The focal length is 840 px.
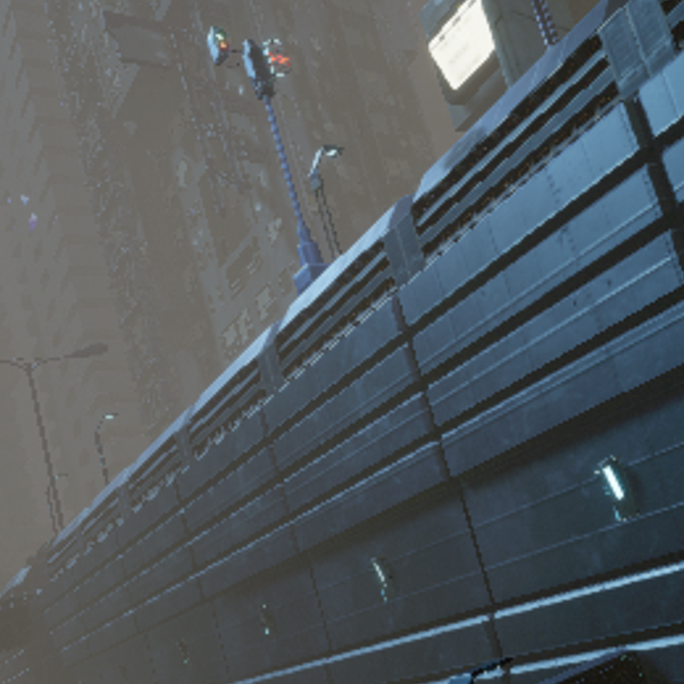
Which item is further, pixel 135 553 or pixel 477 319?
pixel 135 553

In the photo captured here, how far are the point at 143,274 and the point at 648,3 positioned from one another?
52.6m

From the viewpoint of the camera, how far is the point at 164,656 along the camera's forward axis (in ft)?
90.2

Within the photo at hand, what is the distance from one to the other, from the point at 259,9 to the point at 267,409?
37.8m

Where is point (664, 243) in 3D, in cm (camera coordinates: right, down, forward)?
(415, -127, 1041)

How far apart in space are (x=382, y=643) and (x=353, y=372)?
5.47 m

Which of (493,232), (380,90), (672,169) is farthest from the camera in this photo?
(380,90)

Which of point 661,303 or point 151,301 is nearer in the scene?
point 661,303

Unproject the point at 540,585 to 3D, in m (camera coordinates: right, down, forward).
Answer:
(3.17, 3.91, 12.83)

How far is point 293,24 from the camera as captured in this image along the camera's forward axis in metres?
52.7

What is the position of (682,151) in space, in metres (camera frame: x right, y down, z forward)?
(4.25, -2.38, 10.15)

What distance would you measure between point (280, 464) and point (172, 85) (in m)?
44.1

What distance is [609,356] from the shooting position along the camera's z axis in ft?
36.9

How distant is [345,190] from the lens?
170ft

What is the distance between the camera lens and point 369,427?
16484 mm

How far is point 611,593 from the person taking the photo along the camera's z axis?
11.3 metres

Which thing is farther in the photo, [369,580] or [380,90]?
[380,90]

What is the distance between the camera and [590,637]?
11652mm

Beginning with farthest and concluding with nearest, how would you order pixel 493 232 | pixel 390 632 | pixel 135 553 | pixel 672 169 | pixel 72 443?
pixel 72 443, pixel 135 553, pixel 390 632, pixel 493 232, pixel 672 169

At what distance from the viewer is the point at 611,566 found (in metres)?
11.5

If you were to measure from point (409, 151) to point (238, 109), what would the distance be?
33.2ft

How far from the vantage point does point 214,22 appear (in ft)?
177

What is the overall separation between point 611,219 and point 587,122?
177cm
